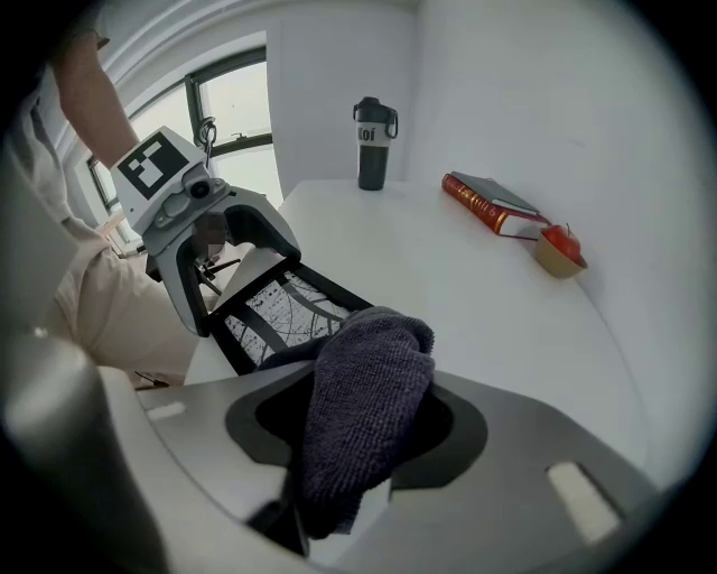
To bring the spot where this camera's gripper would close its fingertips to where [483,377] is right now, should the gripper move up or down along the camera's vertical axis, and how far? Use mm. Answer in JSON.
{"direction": "down", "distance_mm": 29}

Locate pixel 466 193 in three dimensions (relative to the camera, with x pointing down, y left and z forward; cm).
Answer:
(-21.9, -26.5, 34.6)

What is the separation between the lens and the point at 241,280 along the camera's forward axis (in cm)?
18.3

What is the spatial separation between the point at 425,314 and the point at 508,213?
28.7 cm

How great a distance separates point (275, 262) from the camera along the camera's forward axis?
0.20 m

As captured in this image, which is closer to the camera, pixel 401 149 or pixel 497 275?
pixel 497 275

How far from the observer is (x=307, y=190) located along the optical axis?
406mm

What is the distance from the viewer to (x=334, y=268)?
0.20m

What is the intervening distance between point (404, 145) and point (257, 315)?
152.9 centimetres

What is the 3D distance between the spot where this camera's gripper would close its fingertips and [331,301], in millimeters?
66

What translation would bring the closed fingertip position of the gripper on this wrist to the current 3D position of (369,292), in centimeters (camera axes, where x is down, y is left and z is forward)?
(-4.3, -1.8, 7.1)

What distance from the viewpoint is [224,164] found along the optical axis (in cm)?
136.7

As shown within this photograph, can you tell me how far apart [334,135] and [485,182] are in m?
1.22

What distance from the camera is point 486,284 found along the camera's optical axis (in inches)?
7.48

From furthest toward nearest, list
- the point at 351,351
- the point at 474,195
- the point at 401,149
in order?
the point at 401,149, the point at 474,195, the point at 351,351

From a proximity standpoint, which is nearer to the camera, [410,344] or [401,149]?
[410,344]

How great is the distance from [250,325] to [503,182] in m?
0.69

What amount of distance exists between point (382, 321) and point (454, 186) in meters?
0.48

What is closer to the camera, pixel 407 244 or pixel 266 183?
pixel 407 244

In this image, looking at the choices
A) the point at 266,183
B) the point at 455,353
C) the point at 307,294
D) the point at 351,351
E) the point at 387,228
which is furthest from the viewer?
the point at 266,183

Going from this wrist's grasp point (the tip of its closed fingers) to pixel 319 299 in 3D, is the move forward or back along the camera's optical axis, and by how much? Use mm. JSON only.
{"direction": "forward", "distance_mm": 53}

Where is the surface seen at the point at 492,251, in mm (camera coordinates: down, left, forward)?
(-53, -227, 242)

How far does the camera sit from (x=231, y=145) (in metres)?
1.22

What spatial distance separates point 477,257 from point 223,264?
174.7cm

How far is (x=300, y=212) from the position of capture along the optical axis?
30.9cm

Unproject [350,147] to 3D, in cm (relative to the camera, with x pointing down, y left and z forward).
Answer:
(-106.1, 6.7, 112.0)

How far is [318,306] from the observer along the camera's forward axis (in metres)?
0.15
